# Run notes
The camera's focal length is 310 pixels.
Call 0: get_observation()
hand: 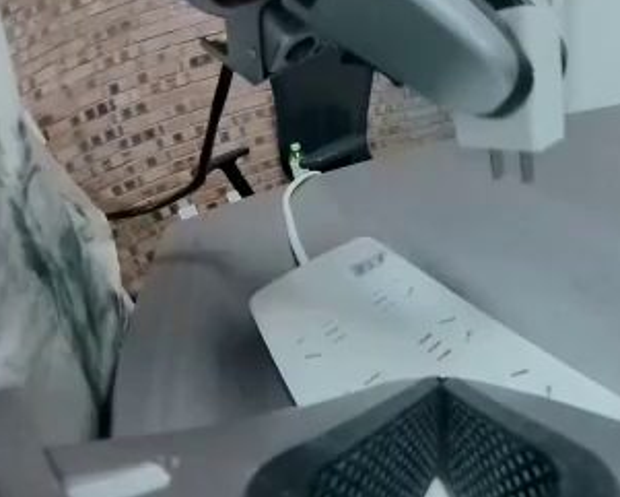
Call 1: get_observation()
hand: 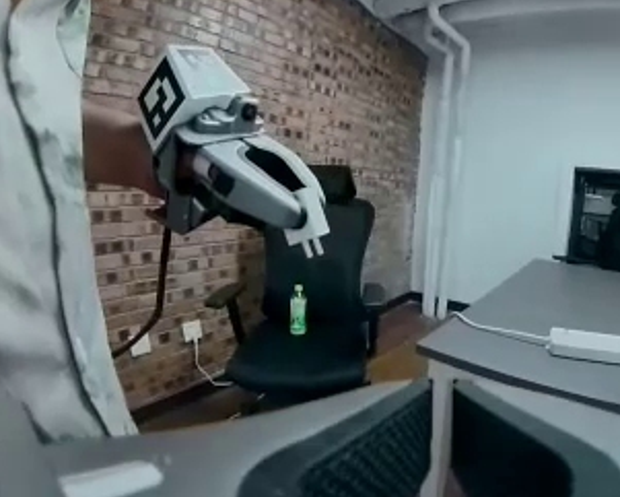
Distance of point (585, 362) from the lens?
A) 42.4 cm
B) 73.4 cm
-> A) 42.4 cm
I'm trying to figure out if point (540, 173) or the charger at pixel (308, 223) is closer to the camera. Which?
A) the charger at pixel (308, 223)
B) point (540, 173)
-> A) the charger at pixel (308, 223)
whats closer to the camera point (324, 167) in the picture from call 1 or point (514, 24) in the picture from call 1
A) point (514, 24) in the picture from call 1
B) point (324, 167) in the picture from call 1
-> B) point (324, 167) in the picture from call 1
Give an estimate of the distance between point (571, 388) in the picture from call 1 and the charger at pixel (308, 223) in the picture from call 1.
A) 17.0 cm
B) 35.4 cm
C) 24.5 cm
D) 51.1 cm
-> D) 51.1 cm
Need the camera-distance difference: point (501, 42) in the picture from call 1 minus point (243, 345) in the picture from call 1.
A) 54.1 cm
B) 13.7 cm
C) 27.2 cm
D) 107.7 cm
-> A) 54.1 cm
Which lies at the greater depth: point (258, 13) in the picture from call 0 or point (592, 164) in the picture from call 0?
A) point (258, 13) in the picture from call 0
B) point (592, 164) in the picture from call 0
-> B) point (592, 164) in the picture from call 0
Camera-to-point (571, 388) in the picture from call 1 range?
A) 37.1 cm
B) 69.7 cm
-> A) 37.1 cm
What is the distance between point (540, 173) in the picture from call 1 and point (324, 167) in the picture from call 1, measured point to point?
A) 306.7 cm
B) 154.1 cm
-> B) 154.1 cm
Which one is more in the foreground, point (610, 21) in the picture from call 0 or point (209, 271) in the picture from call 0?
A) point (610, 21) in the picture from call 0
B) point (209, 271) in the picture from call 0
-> B) point (209, 271) in the picture from call 0
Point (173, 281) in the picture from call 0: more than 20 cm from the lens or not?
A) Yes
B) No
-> A) Yes
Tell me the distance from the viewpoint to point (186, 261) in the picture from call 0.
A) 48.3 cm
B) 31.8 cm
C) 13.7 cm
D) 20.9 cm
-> B) 31.8 cm
